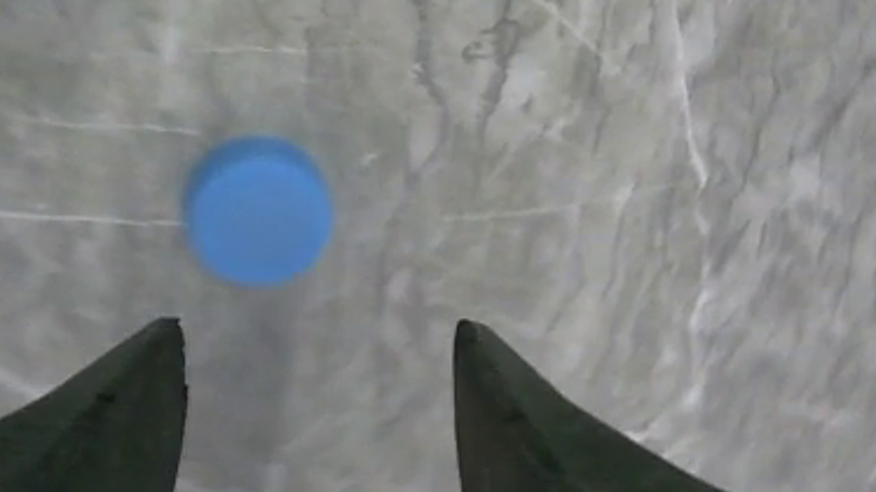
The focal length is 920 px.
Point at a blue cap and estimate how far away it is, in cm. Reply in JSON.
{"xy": [261, 212], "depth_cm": 20.2}
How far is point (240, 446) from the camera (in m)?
0.245
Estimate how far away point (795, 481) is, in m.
0.295
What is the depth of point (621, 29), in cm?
20.8
